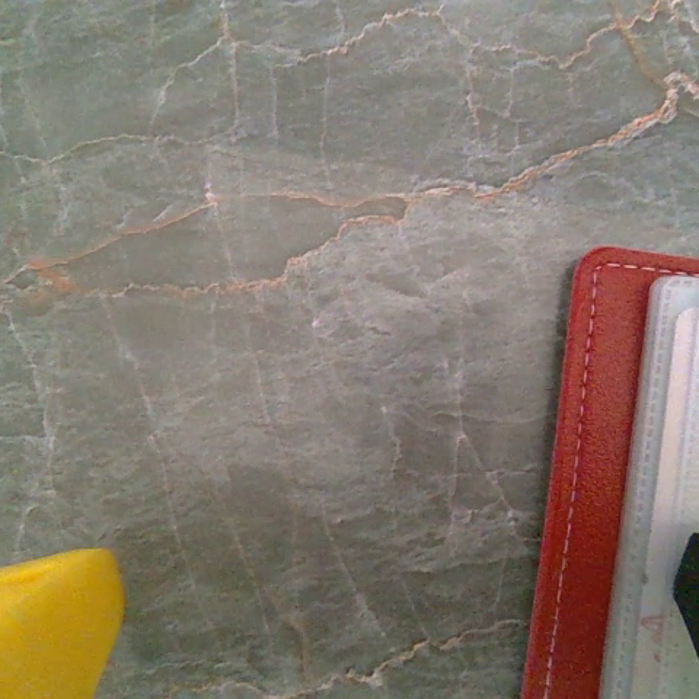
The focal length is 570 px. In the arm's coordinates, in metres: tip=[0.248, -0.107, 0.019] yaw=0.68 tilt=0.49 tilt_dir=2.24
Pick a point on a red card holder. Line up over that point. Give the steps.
Red card holder: pixel (613, 277)
Where the gripper would land: (399, 541)
Offset right in the image ~ 0.039 m
Offset up in the image ~ 0.048 m
Image right, in the arm's axes = (cos(yaw), sin(yaw)) = (cos(0.68), sin(0.68)) = (0.778, 0.629)
Image up, in the arm's axes = (-sin(yaw), cos(yaw)) = (-0.629, 0.778)
Move = offset right * image right + offset up * image up = 0.039 * (0.778, 0.629) + 0.048 * (-0.629, 0.778) = (0.000, 0.062) m
Target = tip + move = (0.248, -0.107) + (0.000, 0.062) = (0.248, -0.045) m
Length of the move = sqrt(0.000**2 + 0.062**2) = 0.062 m
Lined up before moving (within 0.02 m)? 0.062 >= 0.02, so no
